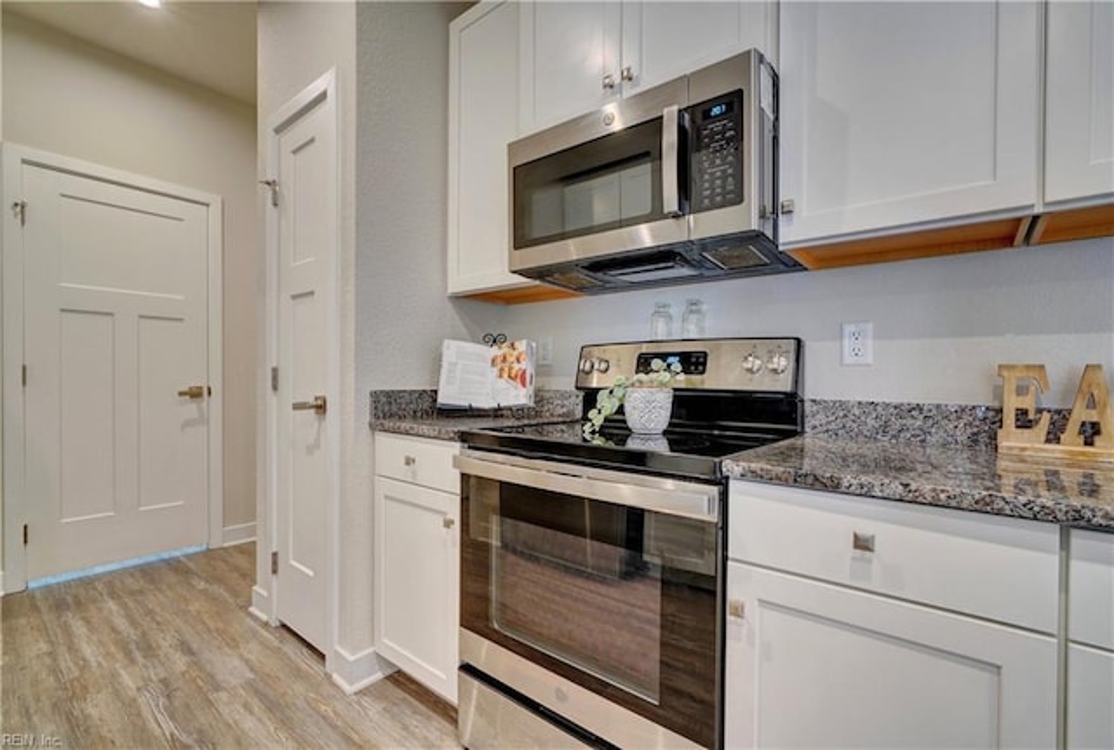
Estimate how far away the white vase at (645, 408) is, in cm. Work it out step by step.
Edge pixels: (623, 408), (672, 408)
Physical size ≈ 13.6 cm
Size in the image = 672 − 623 = 49 px
Focal length ≈ 510 px
Depth = focal length × physical size / size in the image = 510 × 13.6 / 49 = 141.6 cm
